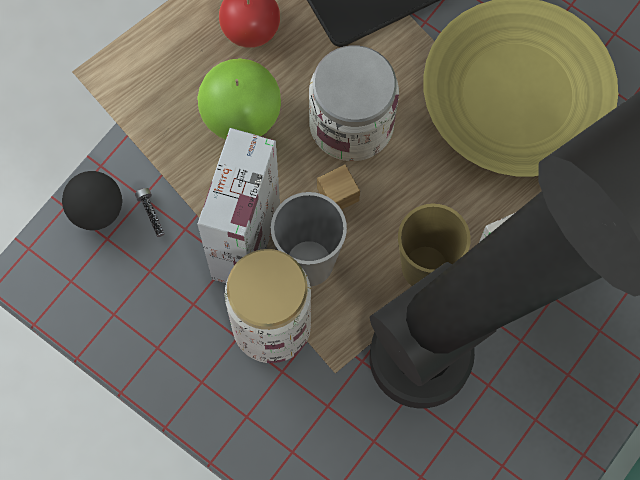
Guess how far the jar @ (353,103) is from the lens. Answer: 121 centimeters
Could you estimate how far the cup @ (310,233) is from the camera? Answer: 125 centimeters
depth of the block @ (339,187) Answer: 126 centimeters
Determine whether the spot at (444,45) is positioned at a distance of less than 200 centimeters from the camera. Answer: Yes
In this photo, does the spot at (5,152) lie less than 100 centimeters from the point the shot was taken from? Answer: No
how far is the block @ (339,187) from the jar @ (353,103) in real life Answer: 9 centimeters
